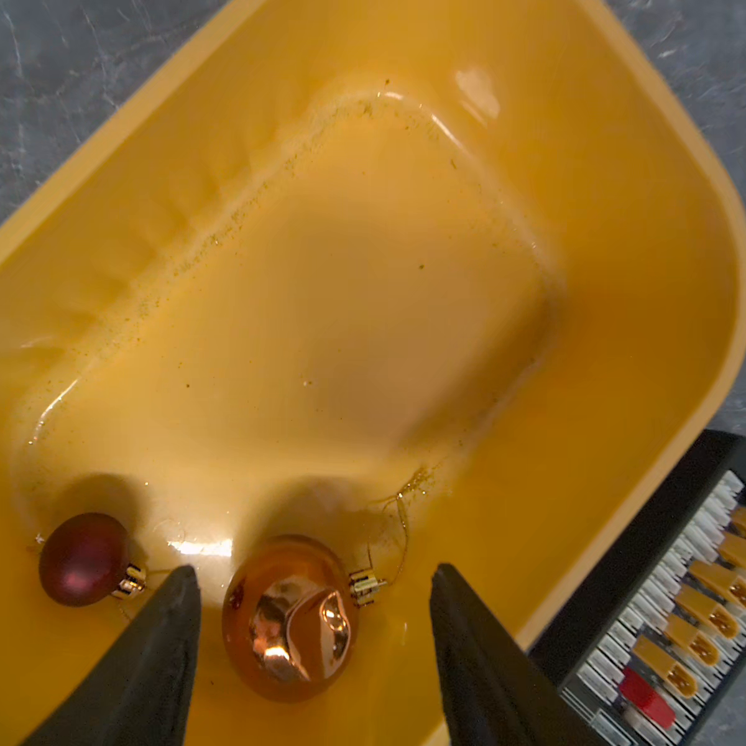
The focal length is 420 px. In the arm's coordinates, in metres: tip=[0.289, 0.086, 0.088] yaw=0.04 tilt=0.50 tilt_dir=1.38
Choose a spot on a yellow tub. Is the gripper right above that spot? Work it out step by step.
Yellow tub: at (392, 244)
Where the gripper would land: (298, 498)
Gap right in the image: about 0.038 m
Gap up in the image: about 0.099 m
Image right, in the arm's axes = (cos(yaw), sin(yaw)) = (cos(0.04), sin(0.04)) = (0.999, 0.040)
Image up, in the arm's axes = (-sin(yaw), cos(yaw)) = (-0.040, 0.999)
Move = gap right * image right + gap up * image up = 0.038 * (0.999, 0.040) + 0.099 * (-0.040, 0.999) = (0.034, 0.100) m
New position = tip + move = (0.289, 0.086) + (0.034, 0.100) = (0.323, 0.186) m
Length of the move = sqrt(0.034^2 + 0.100^2) = 0.106 m
Lined up (within 0.02 m)? 0.106 >= 0.02, so no
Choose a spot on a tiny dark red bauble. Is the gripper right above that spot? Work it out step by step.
Tiny dark red bauble: at (86, 550)
Where the gripper would land: (298, 498)
Gap right in the image: about -0.073 m
Gap up in the image: about -0.008 m
Image right, in the arm's axes = (cos(yaw), sin(yaw)) = (cos(0.04), sin(0.04)) = (0.999, 0.040)
Image up, in the arm's axes = (-sin(yaw), cos(yaw)) = (-0.040, 0.999)
Move = gap right * image right + gap up * image up = -0.073 * (0.999, 0.040) + (-0.008) * (-0.040, 0.999) = (-0.073, -0.011) m
New position = tip + move = (0.289, 0.086) + (-0.073, -0.011) = (0.216, 0.075) m
Length of the move = sqrt((-0.073)^2 + (-0.011)^2) = 0.074 m
Lined up (within 0.02 m)? 0.074 >= 0.02, so no
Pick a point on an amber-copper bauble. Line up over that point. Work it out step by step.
Amber-copper bauble: at (288, 623)
Where the gripper would land: (298, 498)
Gap right in the image: about -0.006 m
Gap up in the image: about -0.026 m
Image right, in the arm's axes = (cos(yaw), sin(yaw)) = (cos(0.04), sin(0.04)) = (0.999, 0.040)
Image up, in the arm's axes = (-sin(yaw), cos(yaw)) = (-0.040, 0.999)
Move = gap right * image right + gap up * image up = -0.006 * (0.999, 0.040) + (-0.026) * (-0.040, 0.999) = (-0.005, -0.026) m
New position = tip + move = (0.289, 0.086) + (-0.005, -0.026) = (0.284, 0.060) m
Length of the move = sqrt((-0.005)^2 + (-0.026)^2) = 0.026 m
Already lined up (within 0.02 m)? 0.026 >= 0.02, so no
